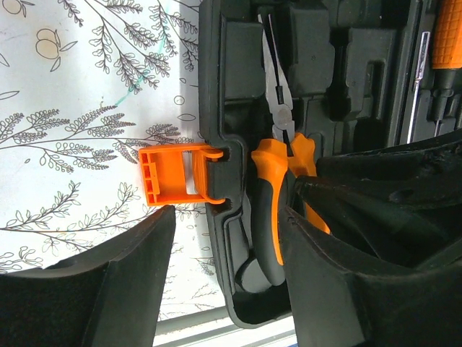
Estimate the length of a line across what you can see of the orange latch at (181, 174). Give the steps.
Real size ≈ 3.7 cm
Opposite edges: (180, 144), (182, 203)
Size in the image = √((182 − 180)² + (203 − 144)²) = 59 px
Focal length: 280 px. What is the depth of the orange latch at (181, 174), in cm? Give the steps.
Depth = focal length × real size / size in the image = 280 × 3.7 / 59 = 17.6 cm
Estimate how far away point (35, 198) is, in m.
0.152
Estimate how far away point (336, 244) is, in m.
0.094
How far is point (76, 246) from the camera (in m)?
0.169
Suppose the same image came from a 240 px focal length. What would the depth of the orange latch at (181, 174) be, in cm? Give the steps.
Depth = focal length × real size / size in the image = 240 × 3.7 / 59 = 15.1 cm
